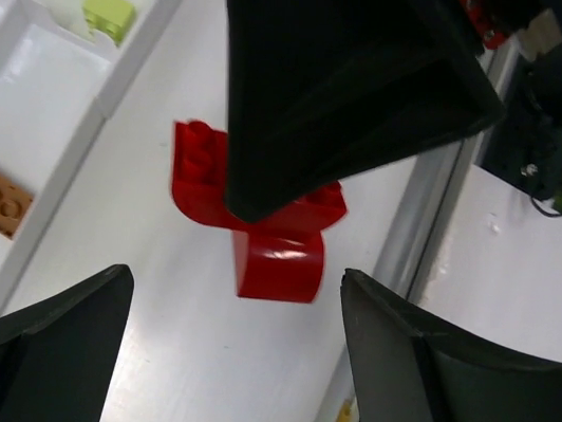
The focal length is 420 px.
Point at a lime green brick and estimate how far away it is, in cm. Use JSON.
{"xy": [108, 13], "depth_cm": 29.0}
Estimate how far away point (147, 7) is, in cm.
28.8
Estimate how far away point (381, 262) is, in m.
0.341
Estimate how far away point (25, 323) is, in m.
0.092
